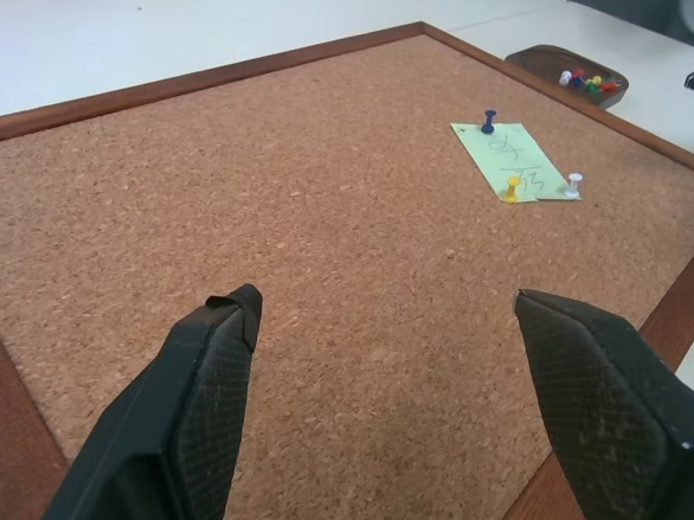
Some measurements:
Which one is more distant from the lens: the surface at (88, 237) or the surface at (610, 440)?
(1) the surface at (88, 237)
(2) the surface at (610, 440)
(1)
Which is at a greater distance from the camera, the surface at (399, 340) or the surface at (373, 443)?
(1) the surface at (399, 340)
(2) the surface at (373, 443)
(1)
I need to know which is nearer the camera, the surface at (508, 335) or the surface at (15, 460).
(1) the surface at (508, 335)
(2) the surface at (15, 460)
(2)
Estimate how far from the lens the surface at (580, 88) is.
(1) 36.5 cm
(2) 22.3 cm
(1)
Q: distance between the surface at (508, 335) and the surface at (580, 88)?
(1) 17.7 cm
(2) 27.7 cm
(2)
